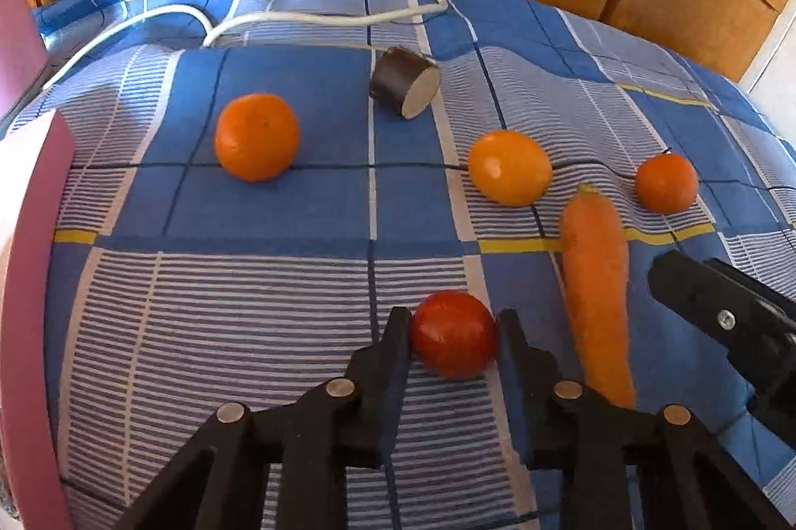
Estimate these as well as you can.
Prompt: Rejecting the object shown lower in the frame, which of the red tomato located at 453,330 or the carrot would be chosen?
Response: The carrot.

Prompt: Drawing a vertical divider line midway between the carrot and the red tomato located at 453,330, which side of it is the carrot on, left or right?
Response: Right.

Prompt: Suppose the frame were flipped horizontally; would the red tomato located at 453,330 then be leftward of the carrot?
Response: No.

